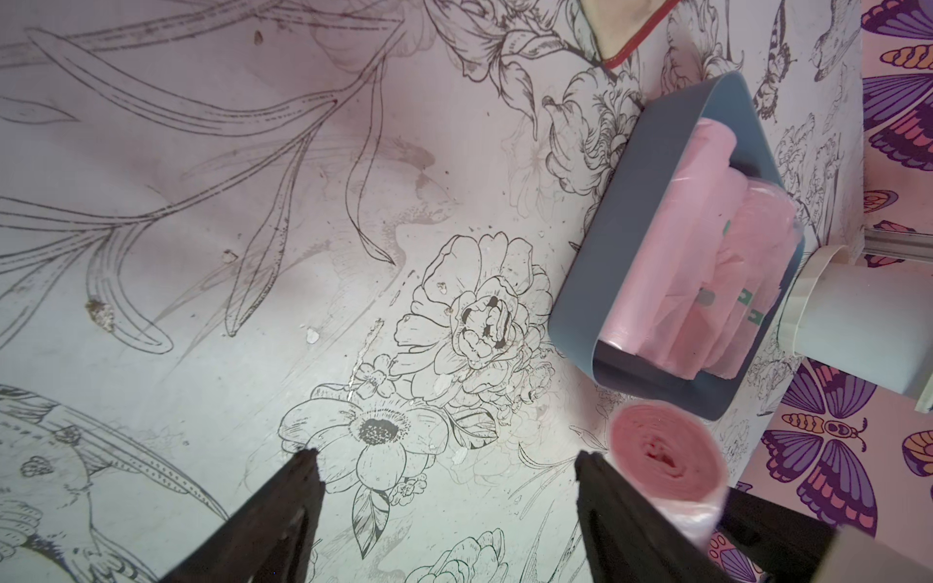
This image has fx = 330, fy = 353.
Query: how much further does the gripper need to advance to be level with the storage box @ (588,278)
Answer in millimeters.
Result: 121 millimeters
Query: Checking alignment with the pink roll @ (665,454): does the arm go left or right?
Result: Right
Query: How do I reposition the tool tip sideways and up or down so it's aimed at the storage box @ (588,278) (millimeters)?
Result: 84 millimeters right, 0 millimeters up
Query: How far in front of the tool tip does the pink roll @ (665,454) sit along the tool axis, ignoring sideways offset (millimeters)?
Result: 56 millimeters
